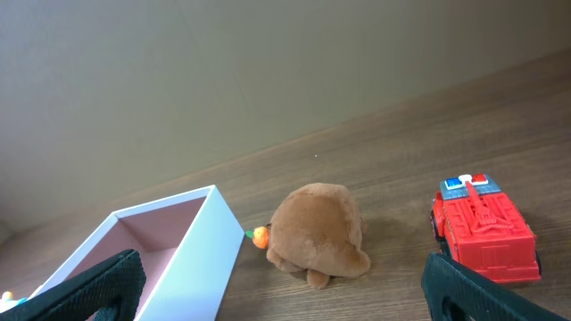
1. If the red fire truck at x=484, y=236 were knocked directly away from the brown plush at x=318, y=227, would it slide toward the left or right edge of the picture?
right
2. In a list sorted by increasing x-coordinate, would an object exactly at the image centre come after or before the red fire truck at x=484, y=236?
before
